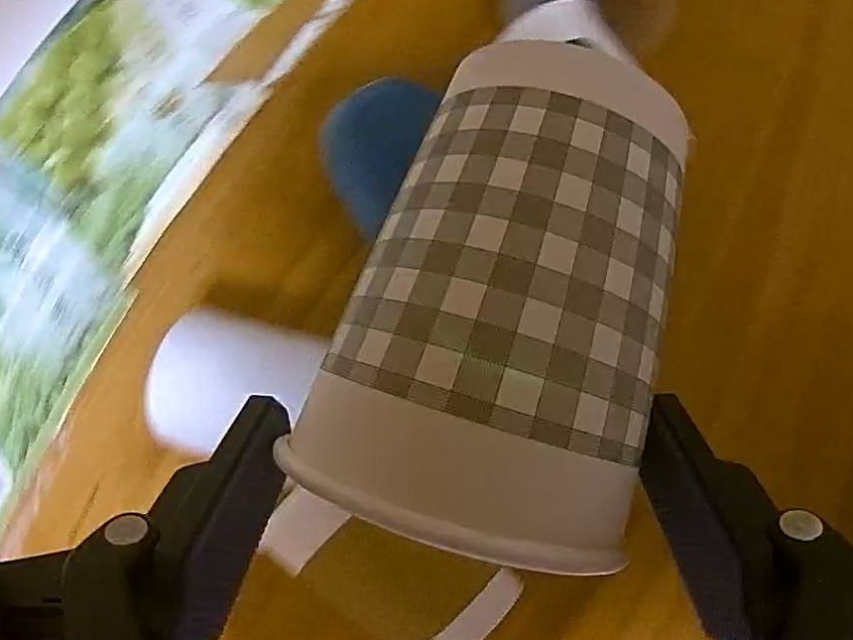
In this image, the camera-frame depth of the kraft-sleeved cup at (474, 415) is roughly 0.078 m.
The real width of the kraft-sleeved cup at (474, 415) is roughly 0.050 m.
